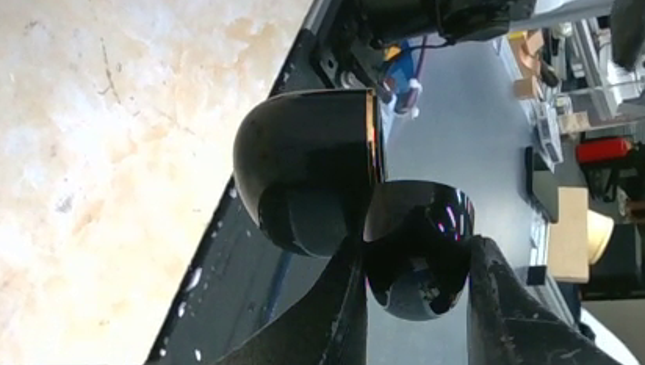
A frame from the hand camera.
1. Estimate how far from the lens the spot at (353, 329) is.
4.3 inches
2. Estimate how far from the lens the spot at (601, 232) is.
117.8 inches
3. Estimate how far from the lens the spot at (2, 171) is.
11.5 inches
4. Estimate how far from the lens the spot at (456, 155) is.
27.7 inches
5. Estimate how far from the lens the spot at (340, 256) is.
5.3 inches
